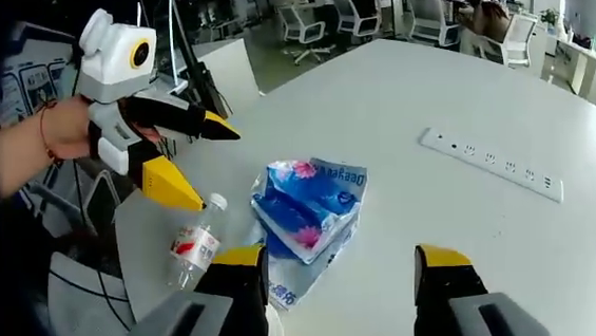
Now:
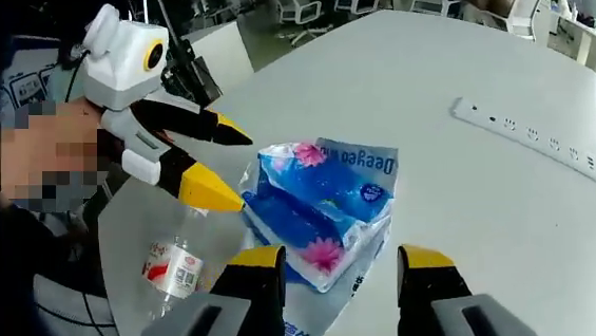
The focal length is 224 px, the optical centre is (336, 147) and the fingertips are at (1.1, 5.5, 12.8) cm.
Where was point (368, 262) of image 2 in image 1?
[339, 244]
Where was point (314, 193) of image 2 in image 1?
[306, 196]
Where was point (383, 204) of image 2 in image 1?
[352, 205]
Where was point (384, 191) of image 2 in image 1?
[354, 197]
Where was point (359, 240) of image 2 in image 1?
[333, 229]
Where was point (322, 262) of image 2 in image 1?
[308, 243]
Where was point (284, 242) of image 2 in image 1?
[282, 230]
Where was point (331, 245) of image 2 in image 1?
[315, 231]
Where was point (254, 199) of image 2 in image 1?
[263, 199]
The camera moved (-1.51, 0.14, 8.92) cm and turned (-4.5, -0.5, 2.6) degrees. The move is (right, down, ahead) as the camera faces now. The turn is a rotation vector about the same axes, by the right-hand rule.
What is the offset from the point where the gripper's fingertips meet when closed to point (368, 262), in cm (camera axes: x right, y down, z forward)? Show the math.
Match in image 1: (339, 244)
Lens distortion: too large to triangulate
Depth ≈ 16.0 cm
Right of the camera ≈ 2.6 cm
Down from the camera ≈ 9.2 cm
Offset = (right, down, depth) − fingertips = (2.6, 9.2, 16.0) − (1.1, 5.5, 12.8) = (1.5, 3.7, 3.2) cm
Between the fingers? no
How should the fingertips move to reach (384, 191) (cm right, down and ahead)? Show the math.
Match in image 1: (354, 197)
Lens distortion: too large to triangulate
Depth ≈ 18.8 cm
Right of the camera ≈ 4.2 cm
Down from the camera ≈ 3.9 cm
Offset = (right, down, depth) − fingertips = (4.2, 3.9, 18.8) − (1.1, 5.5, 12.8) = (3.1, -1.6, 6.0) cm
Between the fingers? no
